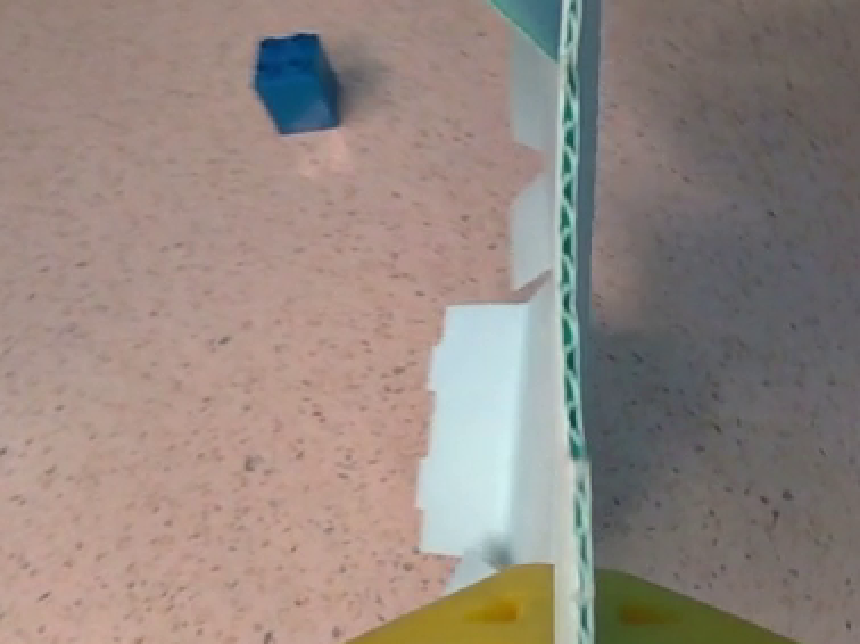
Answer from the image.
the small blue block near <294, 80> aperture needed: 0.039 m
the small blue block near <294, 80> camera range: 0.440 m
